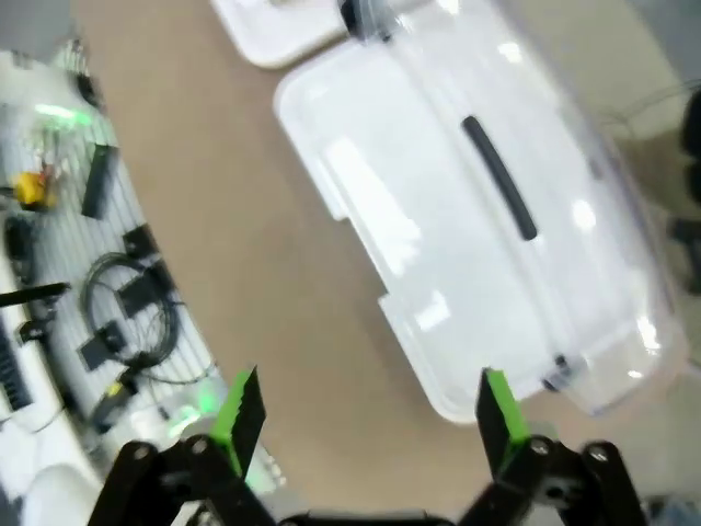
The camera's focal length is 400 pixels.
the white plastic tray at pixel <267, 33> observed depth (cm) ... 45
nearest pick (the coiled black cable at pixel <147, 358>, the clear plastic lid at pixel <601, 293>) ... clear plastic lid
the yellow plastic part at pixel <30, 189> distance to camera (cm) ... 64
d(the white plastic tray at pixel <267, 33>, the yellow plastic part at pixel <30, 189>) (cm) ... 62
